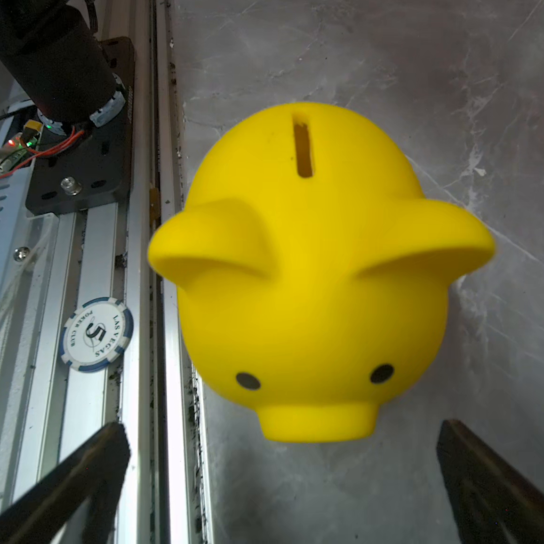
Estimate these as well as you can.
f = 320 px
1. The gripper needs to line up with the snout; what side-to-side move does that take (cm)? Round it.
right 1 centimetre
2. The snout: how far above or below the gripper axis, as the wrist camera sees it (cm)? Round it.
up 1 centimetre
